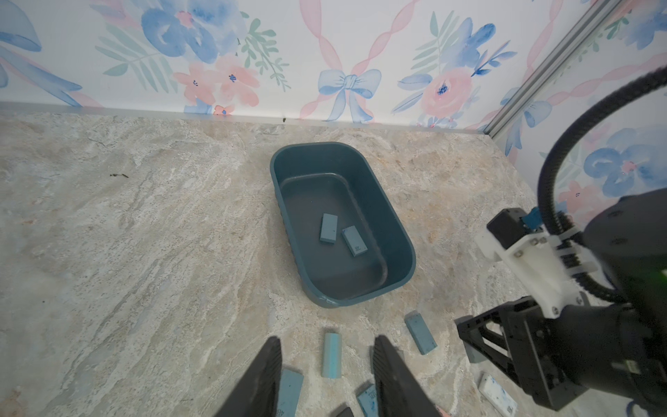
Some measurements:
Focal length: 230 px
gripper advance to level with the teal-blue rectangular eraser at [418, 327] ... 6.3 in.
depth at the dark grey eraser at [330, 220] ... 14.8 in.
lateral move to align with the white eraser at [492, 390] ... Right: 8.5 in.
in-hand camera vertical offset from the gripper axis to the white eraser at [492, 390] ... Down: 9.7 in.
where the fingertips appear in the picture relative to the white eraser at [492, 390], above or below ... Above.
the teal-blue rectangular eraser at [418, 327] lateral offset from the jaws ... Right: 4.9 in.
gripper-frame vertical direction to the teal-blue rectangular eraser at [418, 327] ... Down.
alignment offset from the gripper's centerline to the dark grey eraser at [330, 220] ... Right: 0.1 in, down: 3.7 in.
